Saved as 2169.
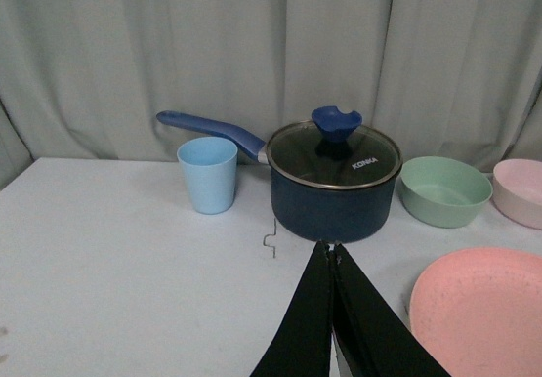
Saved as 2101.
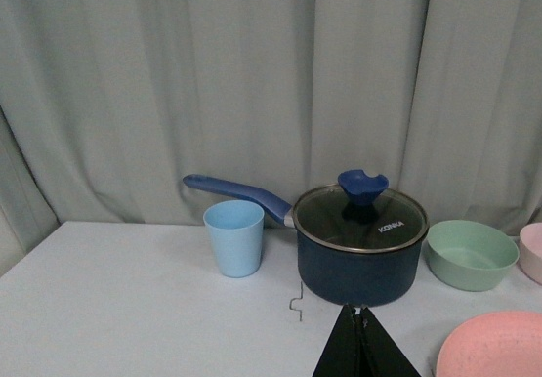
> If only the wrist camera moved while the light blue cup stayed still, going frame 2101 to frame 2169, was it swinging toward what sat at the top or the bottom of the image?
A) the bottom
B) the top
A
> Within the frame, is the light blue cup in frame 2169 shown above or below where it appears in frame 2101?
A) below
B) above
B
